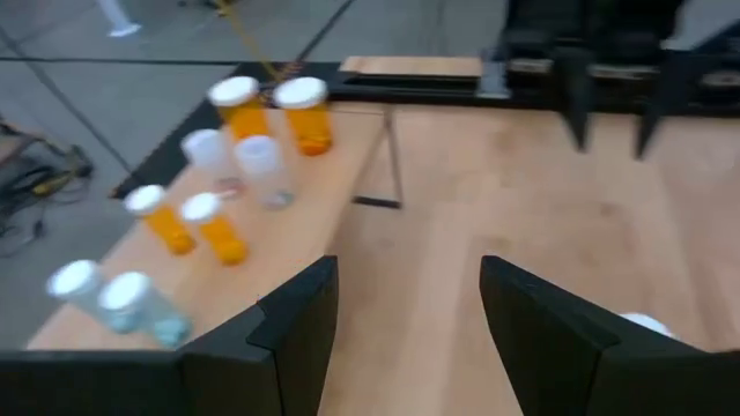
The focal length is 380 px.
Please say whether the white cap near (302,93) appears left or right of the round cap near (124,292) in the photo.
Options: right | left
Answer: right
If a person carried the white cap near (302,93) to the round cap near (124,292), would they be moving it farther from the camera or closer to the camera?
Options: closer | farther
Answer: closer
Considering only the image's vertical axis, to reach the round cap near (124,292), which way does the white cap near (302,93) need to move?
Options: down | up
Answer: down
